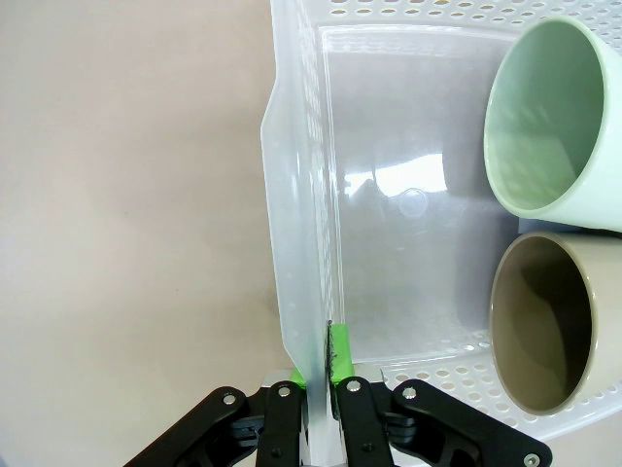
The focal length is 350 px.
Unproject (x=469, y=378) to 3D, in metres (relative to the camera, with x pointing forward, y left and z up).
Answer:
(0.179, -0.093, -0.081)

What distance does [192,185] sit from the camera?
175 mm

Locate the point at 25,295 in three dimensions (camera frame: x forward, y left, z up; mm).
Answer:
(201, 214, -43)

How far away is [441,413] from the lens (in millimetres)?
84

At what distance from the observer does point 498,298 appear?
0.542 ft

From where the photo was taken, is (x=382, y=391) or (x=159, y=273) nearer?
(x=382, y=391)

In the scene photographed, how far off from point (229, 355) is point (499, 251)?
0.165 m

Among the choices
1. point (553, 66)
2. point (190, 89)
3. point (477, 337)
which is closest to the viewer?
point (553, 66)

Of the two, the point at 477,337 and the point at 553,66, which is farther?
the point at 477,337

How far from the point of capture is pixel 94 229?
18.4 cm

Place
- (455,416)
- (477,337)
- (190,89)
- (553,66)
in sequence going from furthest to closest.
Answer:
1. (477,337)
2. (190,89)
3. (553,66)
4. (455,416)

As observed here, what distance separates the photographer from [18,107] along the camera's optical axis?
0.549ft

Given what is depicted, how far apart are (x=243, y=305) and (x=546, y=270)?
0.166 m

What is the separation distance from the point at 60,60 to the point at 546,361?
0.332m

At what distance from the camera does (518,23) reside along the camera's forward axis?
0.135 meters

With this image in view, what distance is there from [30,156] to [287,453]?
231 mm

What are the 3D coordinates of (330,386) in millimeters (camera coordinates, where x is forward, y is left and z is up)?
(109, -7, -48)

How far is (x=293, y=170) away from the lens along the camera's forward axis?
0.317ft

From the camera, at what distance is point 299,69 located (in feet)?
0.319

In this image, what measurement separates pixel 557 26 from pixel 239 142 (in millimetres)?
155

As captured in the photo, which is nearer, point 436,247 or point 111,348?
point 436,247

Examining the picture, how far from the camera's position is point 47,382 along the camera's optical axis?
220mm
